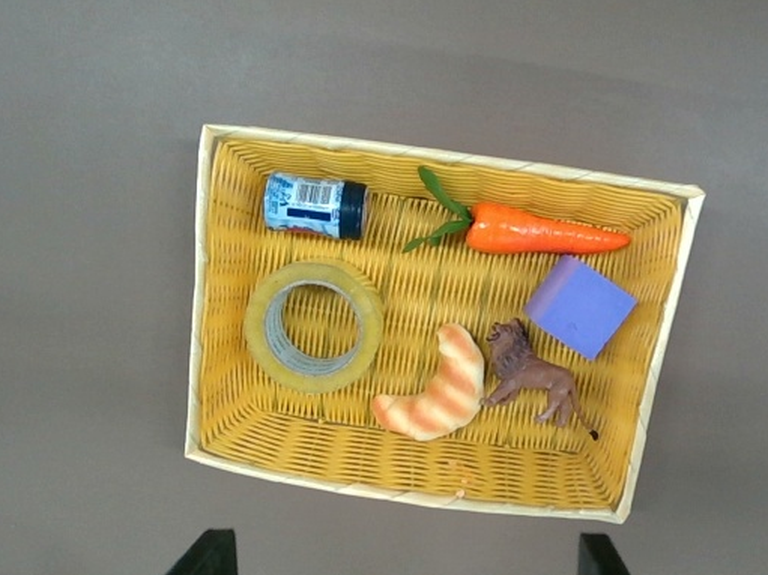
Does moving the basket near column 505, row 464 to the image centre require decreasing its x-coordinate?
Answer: Yes.
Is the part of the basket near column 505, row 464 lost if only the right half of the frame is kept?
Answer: No.
